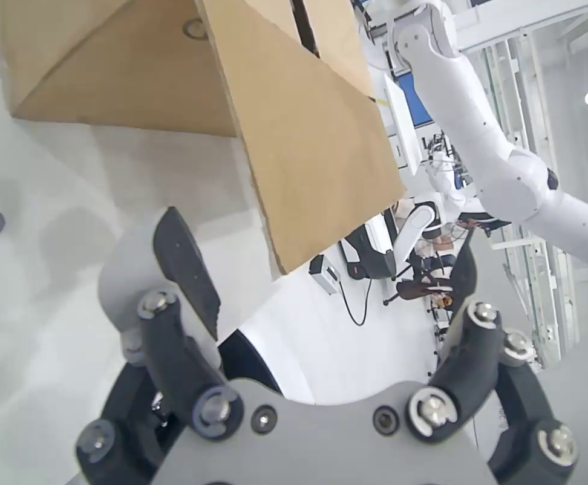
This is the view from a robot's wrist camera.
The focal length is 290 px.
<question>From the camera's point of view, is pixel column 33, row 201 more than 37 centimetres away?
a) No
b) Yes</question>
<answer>a</answer>
